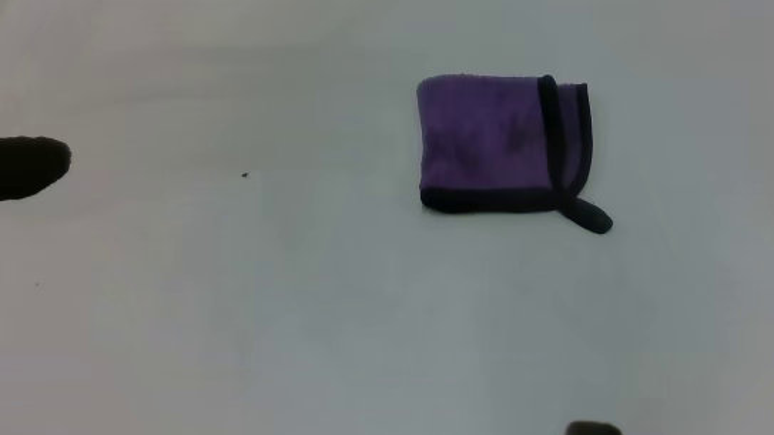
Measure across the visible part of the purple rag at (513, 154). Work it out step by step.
Real span ≈ 11.4 cm
Edge pixels: (424, 154), (590, 154)
Span in pixels = 590 - 424 = 166 px
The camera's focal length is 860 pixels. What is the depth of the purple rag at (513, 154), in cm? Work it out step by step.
Depth = focal length · real span / span in pixels = 860 · 11.4 / 166 = 59.1 cm
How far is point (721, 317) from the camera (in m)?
0.531
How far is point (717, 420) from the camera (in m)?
0.496
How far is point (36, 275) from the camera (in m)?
0.553
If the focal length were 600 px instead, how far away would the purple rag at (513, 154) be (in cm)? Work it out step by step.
Depth = focal length · real span / span in pixels = 600 · 11.4 / 166 = 41.2 cm
